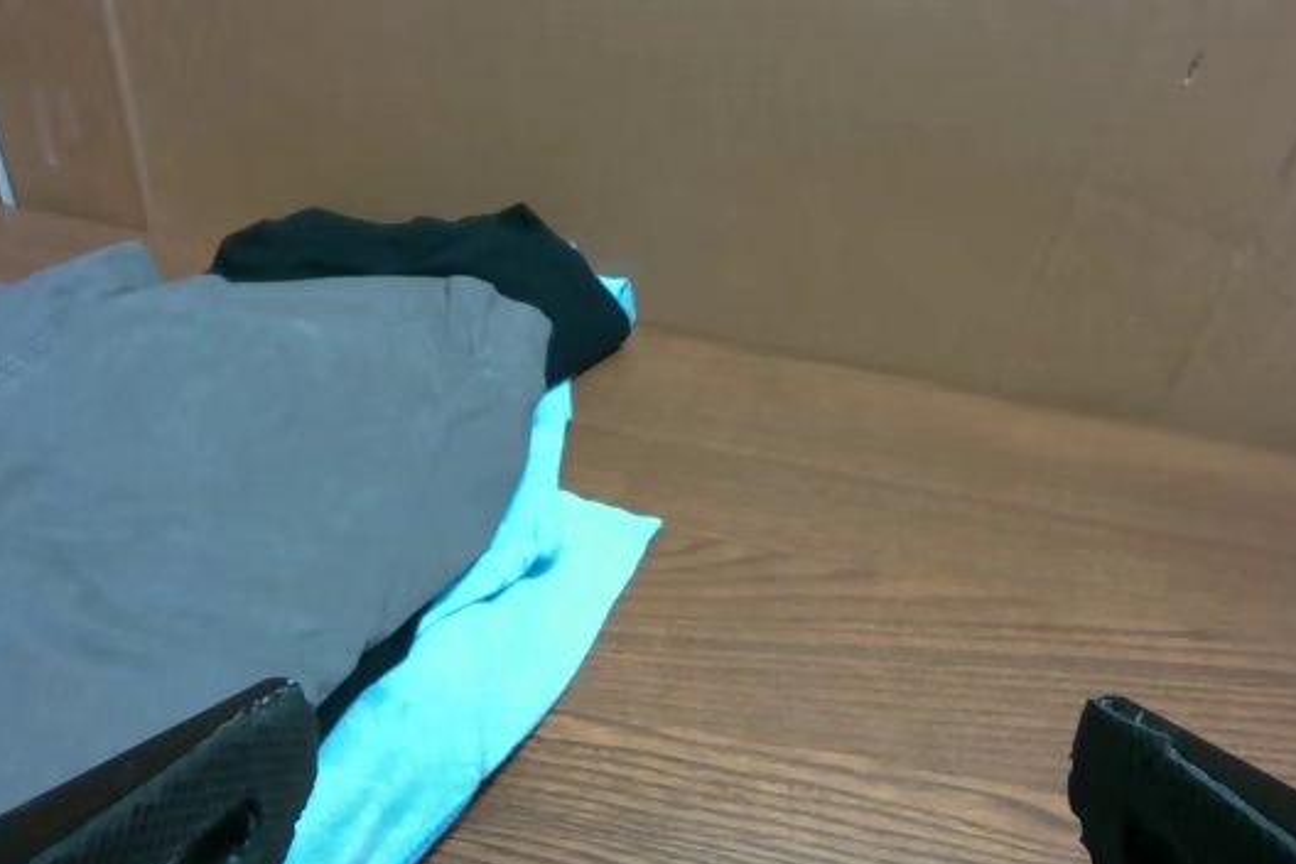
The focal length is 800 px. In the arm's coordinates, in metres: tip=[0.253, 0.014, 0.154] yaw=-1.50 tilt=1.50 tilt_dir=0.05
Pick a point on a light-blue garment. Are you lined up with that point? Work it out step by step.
Light-blue garment: at (438, 722)
Spot straight below the gripper: below the image
Gap right in the image ≈ -0.057 m
Gap up in the image ≈ 0.111 m
Image right, in the arm's axes = (cos(yaw), sin(yaw)) = (cos(-1.50), sin(-1.50)) = (0.071, -0.997)
Image up, in the arm's axes = (-sin(yaw), cos(yaw)) = (0.997, 0.071)
Move = gap right × image right + gap up × image up = -0.057 × (0.071, -0.997) + 0.111 × (0.997, 0.071) = (0.107, 0.065) m
Target = tip + move = (0.253, 0.014) + (0.107, 0.065) = (0.360, 0.079) m
Length of the move = √(0.107² + 0.065²) = 0.125 m
Lined up (within 0.02 m)? 0.125 ≥ 0.02, so no
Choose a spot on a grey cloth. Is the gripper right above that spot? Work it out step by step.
Grey cloth: at (219, 455)
Spot straight below the gripper: below the image
Gap right in the image ≈ -0.175 m
Gap up in the image ≈ 0.214 m
Image right, in the arm's axes = (cos(yaw), sin(yaw)) = (cos(-1.50), sin(-1.50)) = (0.071, -0.997)
Image up, in the arm's axes = (-sin(yaw), cos(yaw)) = (0.997, 0.071)
Move = gap right × image right + gap up × image up = -0.175 × (0.071, -0.997) + 0.214 × (0.997, 0.071) = (0.201, 0.190) m
Target = tip + move = (0.253, 0.014) + (0.201, 0.190) = (0.454, 0.204) m
Length of the move = √(0.201² + 0.190²) = 0.277 m
Lined up (within 0.02 m)? 0.277 ≥ 0.02, so no
